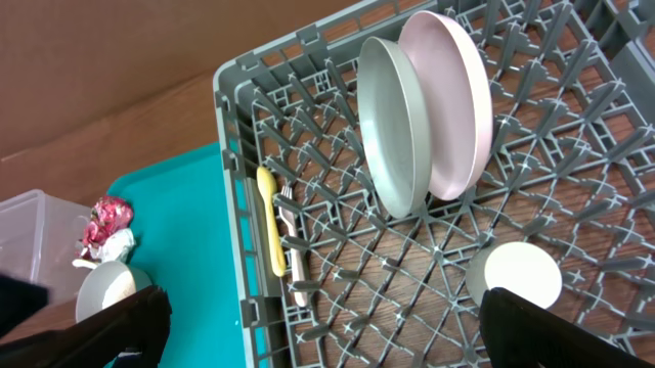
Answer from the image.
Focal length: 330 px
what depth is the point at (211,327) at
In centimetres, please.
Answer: roughly 47.1 centimetres
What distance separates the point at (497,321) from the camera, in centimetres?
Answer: roughly 8.6 centimetres
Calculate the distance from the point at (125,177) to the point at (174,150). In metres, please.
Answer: roughly 0.100 metres
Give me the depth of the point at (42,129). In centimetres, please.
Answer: roughly 70.2 centimetres
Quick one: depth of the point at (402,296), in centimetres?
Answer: roughly 39.7 centimetres
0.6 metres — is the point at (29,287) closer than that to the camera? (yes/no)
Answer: yes
